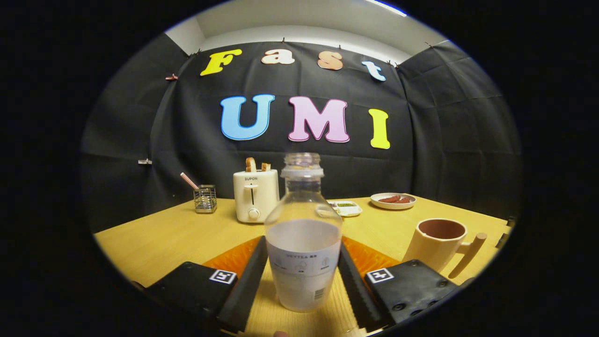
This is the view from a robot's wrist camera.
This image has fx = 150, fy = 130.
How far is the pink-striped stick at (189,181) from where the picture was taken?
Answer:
39.8 cm.
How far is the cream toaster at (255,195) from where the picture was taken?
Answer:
37.3 cm.
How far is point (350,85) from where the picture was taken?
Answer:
81.1 cm.
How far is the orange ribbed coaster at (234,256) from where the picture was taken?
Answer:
10.2 cm.
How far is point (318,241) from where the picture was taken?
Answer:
9.9 cm.
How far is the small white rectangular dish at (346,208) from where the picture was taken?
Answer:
49.1 cm.
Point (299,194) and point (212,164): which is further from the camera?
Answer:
Point (212,164) is farther.
